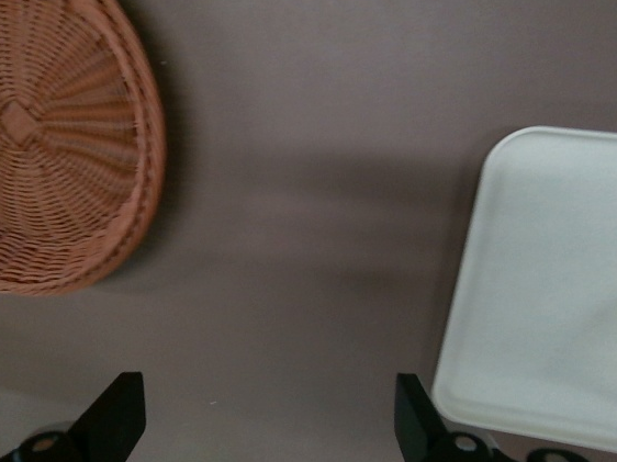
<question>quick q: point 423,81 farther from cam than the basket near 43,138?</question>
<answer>no</answer>
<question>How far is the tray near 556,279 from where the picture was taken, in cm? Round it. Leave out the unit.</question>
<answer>34</answer>
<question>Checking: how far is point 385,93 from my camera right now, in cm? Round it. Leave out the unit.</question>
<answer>32</answer>
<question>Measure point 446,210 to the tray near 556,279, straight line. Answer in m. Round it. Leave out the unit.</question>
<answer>0.10</answer>
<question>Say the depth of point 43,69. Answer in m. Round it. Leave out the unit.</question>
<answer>0.34</answer>
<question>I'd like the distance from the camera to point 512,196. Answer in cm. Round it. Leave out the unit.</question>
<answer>33</answer>
